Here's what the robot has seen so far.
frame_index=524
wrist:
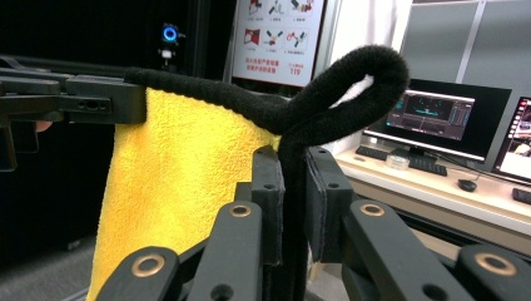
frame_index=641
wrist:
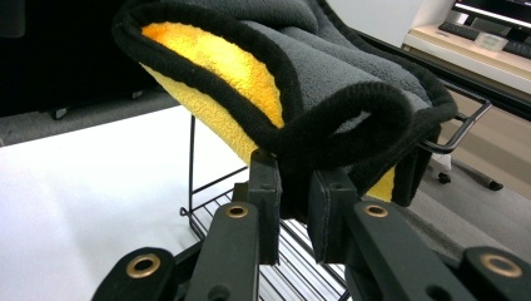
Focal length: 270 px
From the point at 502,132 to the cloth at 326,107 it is 1.356m.
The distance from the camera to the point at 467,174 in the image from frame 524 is 1.324m.
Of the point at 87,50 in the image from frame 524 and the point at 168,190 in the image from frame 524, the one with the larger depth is the point at 87,50 in the image from frame 524.
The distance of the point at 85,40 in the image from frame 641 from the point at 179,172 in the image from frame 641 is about 1.283m.
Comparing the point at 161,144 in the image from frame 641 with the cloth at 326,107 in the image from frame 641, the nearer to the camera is the cloth at 326,107 in the image from frame 641.
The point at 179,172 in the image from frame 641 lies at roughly 0.438m from the camera.
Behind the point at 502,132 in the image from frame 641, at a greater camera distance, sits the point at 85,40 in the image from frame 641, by 0.247m.
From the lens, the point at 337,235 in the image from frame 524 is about 0.081m away.
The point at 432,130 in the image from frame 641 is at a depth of 0.105m.
